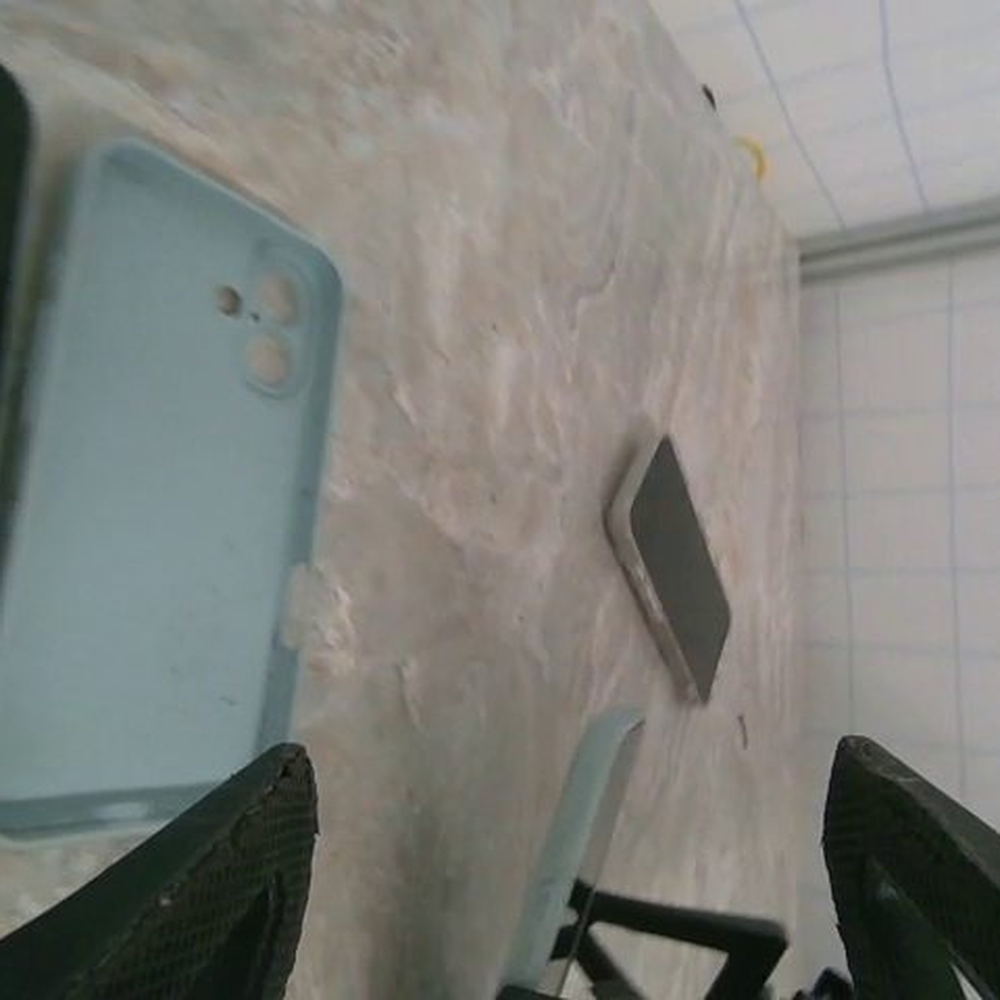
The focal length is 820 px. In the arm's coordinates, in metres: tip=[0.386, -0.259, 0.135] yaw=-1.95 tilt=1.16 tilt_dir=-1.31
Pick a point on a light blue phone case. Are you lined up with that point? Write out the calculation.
Light blue phone case: at (155, 501)
Spot straight below the gripper: (1, 712)
Offset right in the image: about 0.031 m
Offset up in the image: about 0.044 m
Image right, in the arm's axes = (cos(yaw), sin(yaw)) = (cos(-1.95), sin(-1.95)) = (-0.370, -0.929)
Image up, in the arm's axes = (-sin(yaw), cos(yaw)) = (0.929, -0.370)
Move = offset right * image right + offset up * image up = 0.031 * (-0.370, -0.929) + 0.044 * (0.929, -0.370) = (0.029, -0.045) m
Goal = tip + move = (0.386, -0.259) + (0.029, -0.045) = (0.415, -0.304) m
Length of the move = sqrt(0.029^2 + (-0.045)^2) = 0.054 m
Lined up (within 0.02 m)? 0.054 >= 0.02, so no
